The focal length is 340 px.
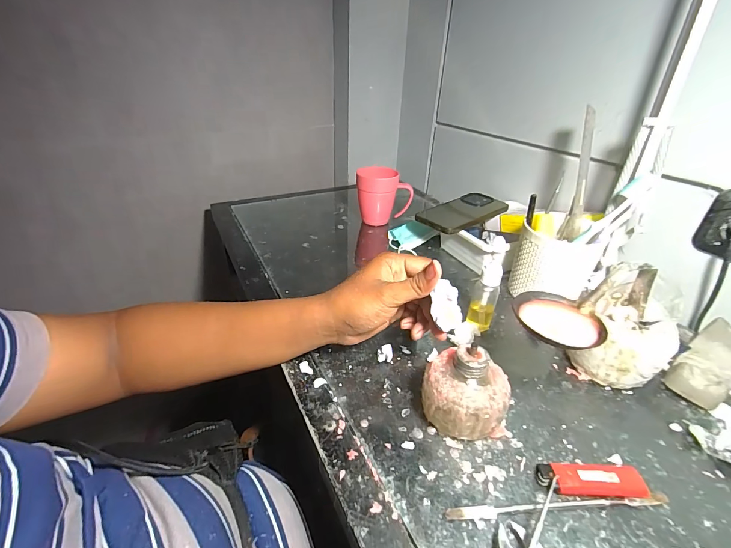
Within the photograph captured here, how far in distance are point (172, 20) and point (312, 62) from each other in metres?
0.275

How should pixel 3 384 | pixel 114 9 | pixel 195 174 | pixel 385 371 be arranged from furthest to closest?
pixel 195 174, pixel 114 9, pixel 385 371, pixel 3 384

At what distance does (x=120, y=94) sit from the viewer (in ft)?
2.134

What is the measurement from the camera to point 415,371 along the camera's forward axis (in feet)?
1.202

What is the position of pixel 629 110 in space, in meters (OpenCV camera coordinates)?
(0.359, -0.222, 0.460)

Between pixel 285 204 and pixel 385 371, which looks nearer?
pixel 385 371

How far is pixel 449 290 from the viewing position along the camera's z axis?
0.319 metres

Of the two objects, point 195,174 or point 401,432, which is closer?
point 401,432

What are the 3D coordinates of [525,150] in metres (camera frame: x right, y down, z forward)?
(0.286, -0.221, 0.604)

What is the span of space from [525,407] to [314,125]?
0.761 metres

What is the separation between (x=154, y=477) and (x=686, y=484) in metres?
0.446

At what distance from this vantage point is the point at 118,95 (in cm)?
65.0

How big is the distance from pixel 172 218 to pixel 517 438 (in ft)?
2.695

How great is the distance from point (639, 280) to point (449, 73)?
65.3cm

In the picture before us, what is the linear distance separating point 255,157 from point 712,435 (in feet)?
2.893

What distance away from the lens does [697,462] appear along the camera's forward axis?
28.9cm

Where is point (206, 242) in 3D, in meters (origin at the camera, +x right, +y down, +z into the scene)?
(-0.395, -0.078, 0.840)

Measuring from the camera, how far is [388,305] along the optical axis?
31.8 centimetres

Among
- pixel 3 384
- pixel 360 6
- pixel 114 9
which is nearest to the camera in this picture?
pixel 3 384

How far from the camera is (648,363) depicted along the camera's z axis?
32.1cm

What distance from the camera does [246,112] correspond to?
2.483ft

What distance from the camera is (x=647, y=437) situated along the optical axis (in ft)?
1.013
